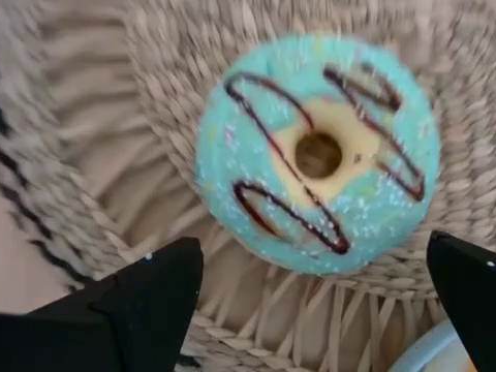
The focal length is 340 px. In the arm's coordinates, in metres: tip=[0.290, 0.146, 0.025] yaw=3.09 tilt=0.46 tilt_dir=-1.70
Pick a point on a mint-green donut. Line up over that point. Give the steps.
Mint-green donut: pixel (316, 153)
Spot straight below the gripper: (317, 244)
Offset right in the image: about 0.000 m
Offset up in the image: about 0.029 m
Image right, in the arm's axes = (cos(yaw), sin(yaw)) = (cos(3.09), sin(3.09)) = (-0.999, 0.052)
Image up, in the arm's axes = (-sin(yaw), cos(yaw)) = (-0.052, -0.999)
Move = offset right * image right + offset up * image up = 0.000 * (-0.999, 0.052) + 0.029 * (-0.052, -0.999) = (-0.002, -0.029) m
Goal = tip + move = (0.290, 0.146) + (-0.002, -0.029) = (0.288, 0.117) m
Length of the move = sqrt((-0.002)^2 + (-0.029)^2) = 0.029 m
Lined up already (within 0.02 m)? 0.029 >= 0.02, so no
